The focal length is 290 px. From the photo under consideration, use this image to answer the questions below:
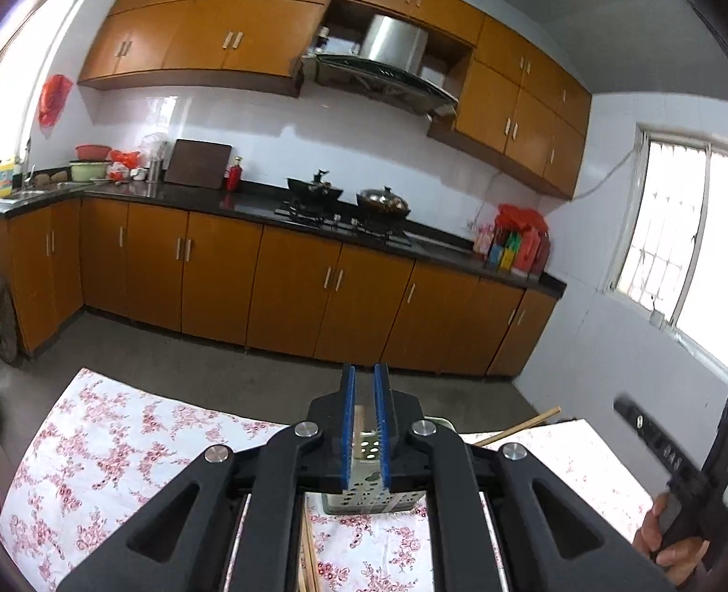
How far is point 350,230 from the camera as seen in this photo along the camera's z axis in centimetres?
142.5

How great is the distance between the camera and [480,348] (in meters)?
1.768

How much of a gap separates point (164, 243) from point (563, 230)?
2555 millimetres

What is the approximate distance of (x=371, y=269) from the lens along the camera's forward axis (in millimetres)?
1433

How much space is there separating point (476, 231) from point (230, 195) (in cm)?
171.9

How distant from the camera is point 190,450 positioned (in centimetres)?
30.3

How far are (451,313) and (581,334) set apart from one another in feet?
3.122

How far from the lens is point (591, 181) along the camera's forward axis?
4.965ft

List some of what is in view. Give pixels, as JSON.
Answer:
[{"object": "utensil holder", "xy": [367, 452]}]

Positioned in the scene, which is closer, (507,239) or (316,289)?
(316,289)

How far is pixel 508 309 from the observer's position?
1.684 meters

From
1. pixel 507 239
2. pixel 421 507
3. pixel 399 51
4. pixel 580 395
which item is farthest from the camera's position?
pixel 507 239

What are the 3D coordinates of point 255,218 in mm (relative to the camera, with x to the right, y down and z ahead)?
(-496, -355, 1234)

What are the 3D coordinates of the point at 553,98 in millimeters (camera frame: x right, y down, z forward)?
(1324, -1393, 1360)

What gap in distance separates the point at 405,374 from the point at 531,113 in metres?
1.929

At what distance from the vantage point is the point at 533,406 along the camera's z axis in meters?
1.775

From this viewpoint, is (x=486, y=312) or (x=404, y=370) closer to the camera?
(x=486, y=312)

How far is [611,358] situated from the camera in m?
1.259
